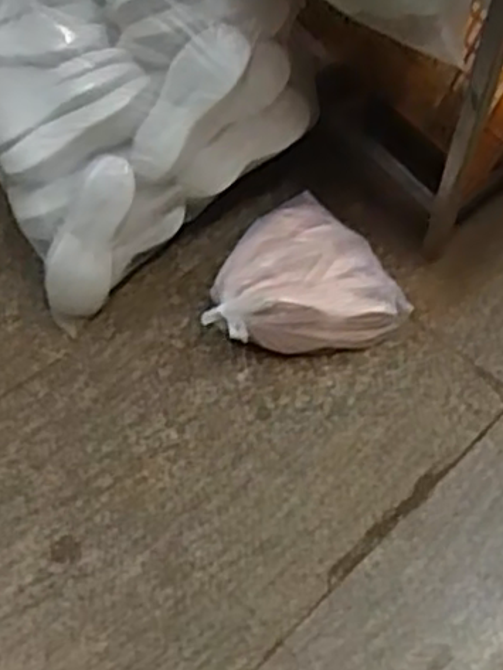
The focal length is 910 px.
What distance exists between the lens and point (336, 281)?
63.96 inches

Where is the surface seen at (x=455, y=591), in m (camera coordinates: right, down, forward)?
(0.307, 0.385, 1.374)

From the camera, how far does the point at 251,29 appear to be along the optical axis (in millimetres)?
1505

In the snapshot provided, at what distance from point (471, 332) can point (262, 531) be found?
56.3 centimetres

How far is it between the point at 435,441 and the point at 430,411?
64 millimetres

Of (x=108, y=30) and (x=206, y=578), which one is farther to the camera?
(x=108, y=30)

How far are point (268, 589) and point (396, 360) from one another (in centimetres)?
49.1

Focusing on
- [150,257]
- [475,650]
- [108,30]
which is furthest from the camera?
[150,257]

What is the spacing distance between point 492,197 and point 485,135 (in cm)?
28.7

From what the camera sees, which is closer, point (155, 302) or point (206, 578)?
point (206, 578)

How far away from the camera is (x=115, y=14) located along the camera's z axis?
1.54 m

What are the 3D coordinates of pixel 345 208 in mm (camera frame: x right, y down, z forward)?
(190, -257, 1829)

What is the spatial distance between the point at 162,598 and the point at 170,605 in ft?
0.05

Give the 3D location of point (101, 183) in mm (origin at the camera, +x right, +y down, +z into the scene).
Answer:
(-259, -262, 1570)

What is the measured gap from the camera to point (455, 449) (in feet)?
4.99

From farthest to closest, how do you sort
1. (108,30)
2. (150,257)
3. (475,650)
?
1. (150,257)
2. (108,30)
3. (475,650)

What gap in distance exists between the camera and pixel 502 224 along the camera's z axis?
183.7 cm

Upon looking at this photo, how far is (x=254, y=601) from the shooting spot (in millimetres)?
1351

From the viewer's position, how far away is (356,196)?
1.81 metres

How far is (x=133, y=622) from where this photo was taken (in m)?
1.33

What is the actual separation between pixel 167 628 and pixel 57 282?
0.64 m

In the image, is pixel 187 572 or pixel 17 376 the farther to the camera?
pixel 17 376

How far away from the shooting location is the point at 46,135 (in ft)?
5.00
